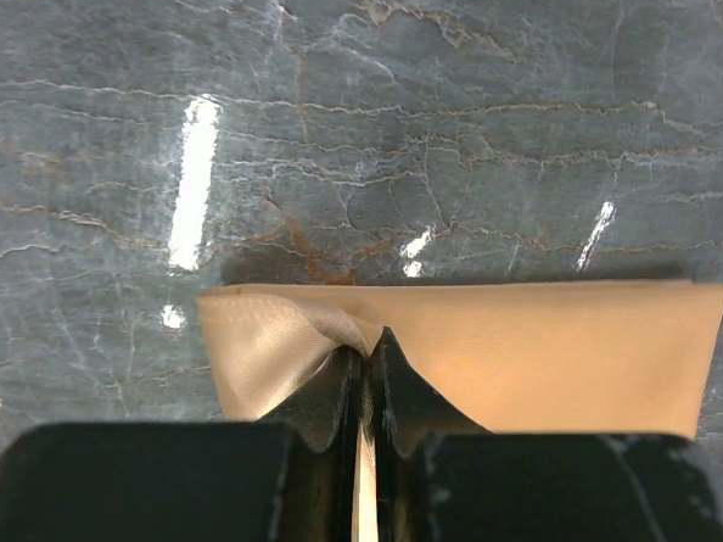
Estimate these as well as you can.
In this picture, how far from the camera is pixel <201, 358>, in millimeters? Roughly 172 mm from the viewpoint.
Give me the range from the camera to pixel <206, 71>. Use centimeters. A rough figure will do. Roughly 14 cm.
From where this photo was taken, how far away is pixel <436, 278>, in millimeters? Depth: 166 mm.
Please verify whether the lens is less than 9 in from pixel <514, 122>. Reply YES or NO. YES
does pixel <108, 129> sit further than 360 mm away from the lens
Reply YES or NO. NO
